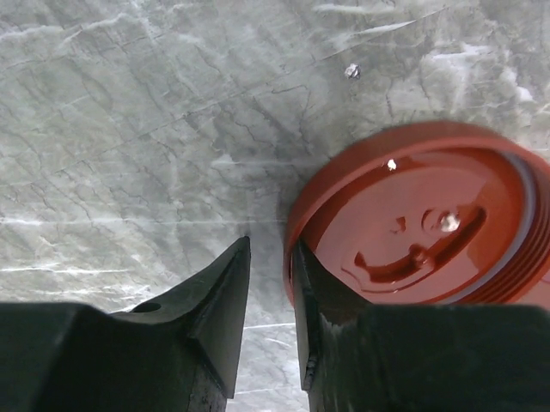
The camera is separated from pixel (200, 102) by 11.5 cm.
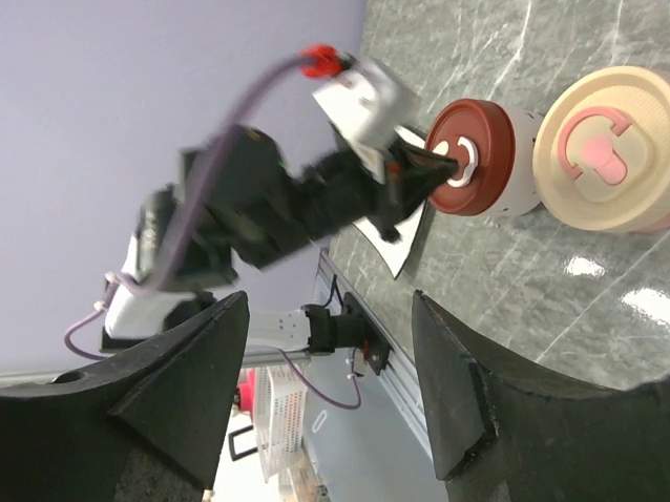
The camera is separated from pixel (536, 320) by 42.1 cm.
